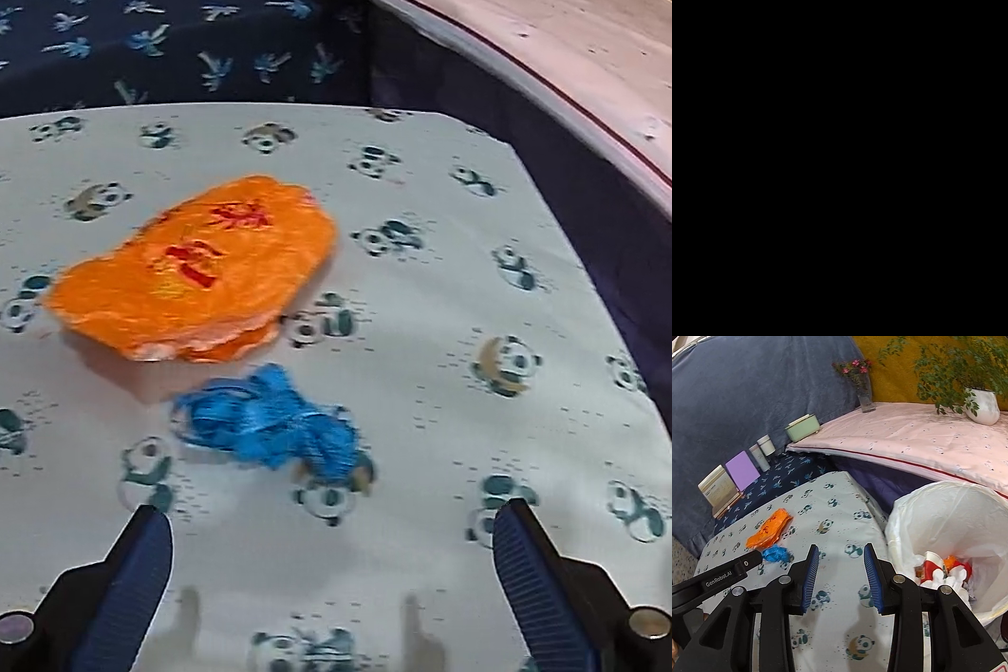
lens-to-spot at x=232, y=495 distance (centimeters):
21.0
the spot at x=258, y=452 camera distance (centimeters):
21.3
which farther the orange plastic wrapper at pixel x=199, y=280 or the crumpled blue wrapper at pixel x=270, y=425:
orange plastic wrapper
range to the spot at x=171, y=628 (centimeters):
17.5
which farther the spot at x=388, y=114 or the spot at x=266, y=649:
spot at x=388, y=114
